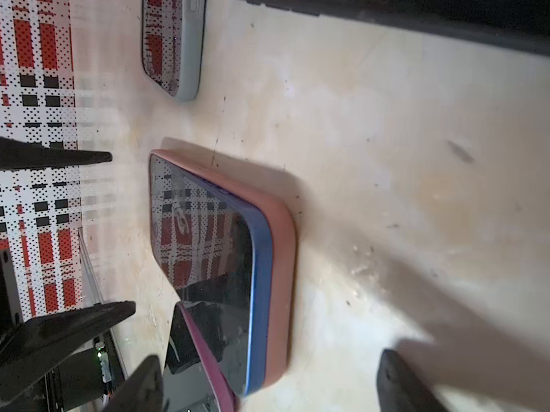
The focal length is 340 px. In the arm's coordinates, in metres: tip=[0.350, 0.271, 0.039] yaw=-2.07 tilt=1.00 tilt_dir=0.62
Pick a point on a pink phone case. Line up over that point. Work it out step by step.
Pink phone case: at (269, 202)
Where the gripper would land: (337, 342)
Gap right in the picture ≈ -0.027 m
Gap up in the picture ≈ 0.041 m
Picture right, in the arm's axes = (cos(yaw), sin(yaw)) = (cos(-2.07), sin(-2.07)) = (-0.479, -0.878)
Picture up, in the arm's axes = (-sin(yaw), cos(yaw)) = (0.878, -0.479)
Move = gap right * picture right + gap up * picture up = -0.027 * (-0.479, -0.878) + 0.041 * (0.878, -0.479) = (0.049, 0.004) m
New position = tip + move = (0.350, 0.271) + (0.049, 0.004) = (0.399, 0.275) m
Distance to move = sqrt(0.049^2 + 0.004^2) = 0.049 m
Lined up already (within 0.02 m)? 0.049 >= 0.02, so no
